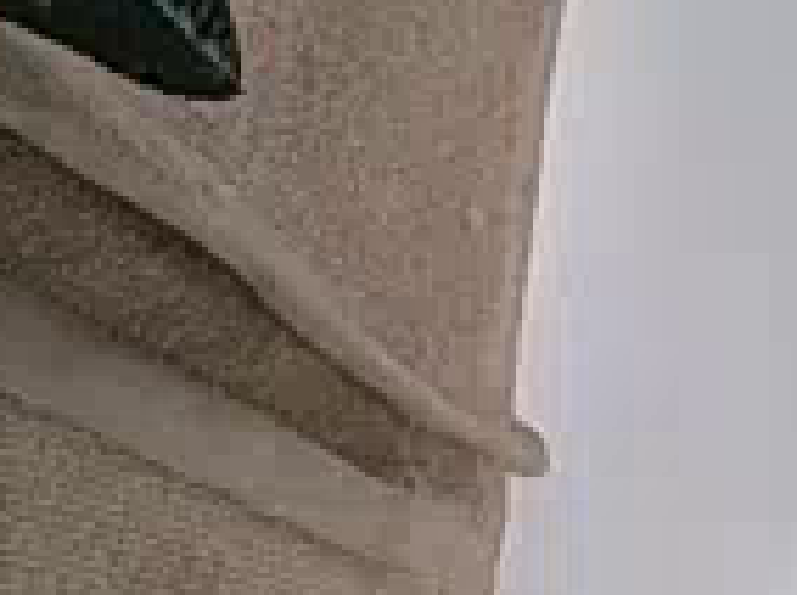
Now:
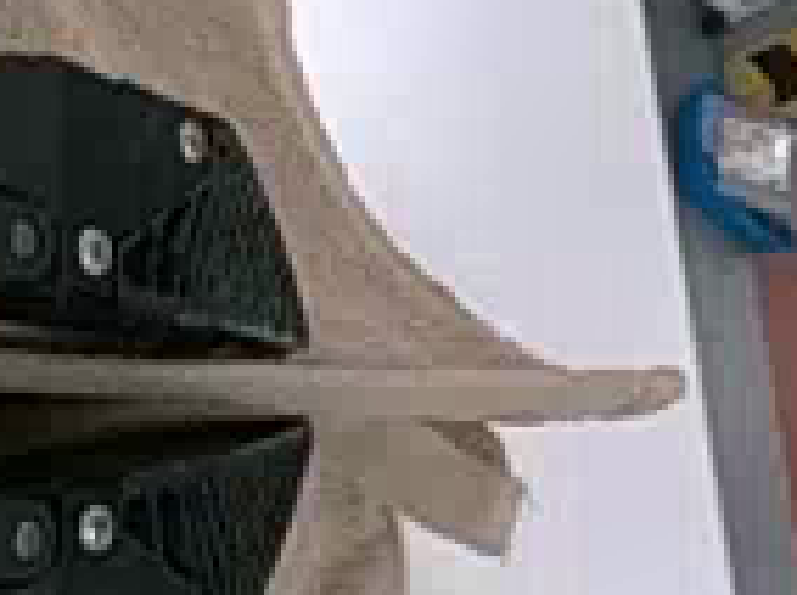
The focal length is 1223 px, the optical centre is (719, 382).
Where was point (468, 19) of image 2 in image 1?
out of view
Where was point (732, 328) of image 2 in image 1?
out of view
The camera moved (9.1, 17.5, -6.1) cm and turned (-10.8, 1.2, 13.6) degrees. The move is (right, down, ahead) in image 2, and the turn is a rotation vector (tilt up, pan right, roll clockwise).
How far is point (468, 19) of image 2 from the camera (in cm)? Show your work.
Same point in image 1: out of view, so can't triangulate
Estimated depth ≈ 43.5 cm
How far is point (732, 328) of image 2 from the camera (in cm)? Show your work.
Same point in image 1: out of view, so can't triangulate
Estimated depth ≈ 226.4 cm
